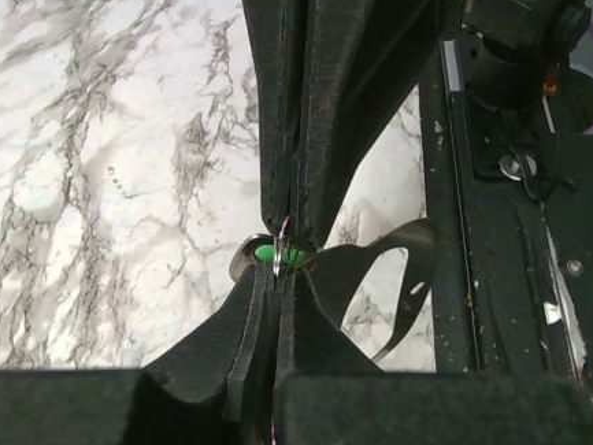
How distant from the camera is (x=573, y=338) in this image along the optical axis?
36.6 cm

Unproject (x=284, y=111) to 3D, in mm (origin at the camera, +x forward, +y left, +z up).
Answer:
(136, 3, 28)

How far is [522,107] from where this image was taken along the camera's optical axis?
47.1cm

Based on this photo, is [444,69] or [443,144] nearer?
[443,144]

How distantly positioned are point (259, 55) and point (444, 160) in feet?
1.18

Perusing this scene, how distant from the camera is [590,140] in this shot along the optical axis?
1.522ft

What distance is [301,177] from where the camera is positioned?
141 millimetres

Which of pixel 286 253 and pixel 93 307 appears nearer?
pixel 286 253

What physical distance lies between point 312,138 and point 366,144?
0.03 meters

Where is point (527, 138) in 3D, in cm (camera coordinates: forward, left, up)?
(46.2, -20.2, 7.3)

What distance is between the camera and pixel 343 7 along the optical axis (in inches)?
4.81

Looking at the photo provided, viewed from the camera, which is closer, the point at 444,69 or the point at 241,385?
the point at 241,385

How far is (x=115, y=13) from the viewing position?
0.61m

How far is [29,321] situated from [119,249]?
3.23 inches

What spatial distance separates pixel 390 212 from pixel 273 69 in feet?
1.03

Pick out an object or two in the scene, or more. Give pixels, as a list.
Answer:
- green key [267, 249]

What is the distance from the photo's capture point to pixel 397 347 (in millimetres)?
373

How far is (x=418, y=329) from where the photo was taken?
1.243ft
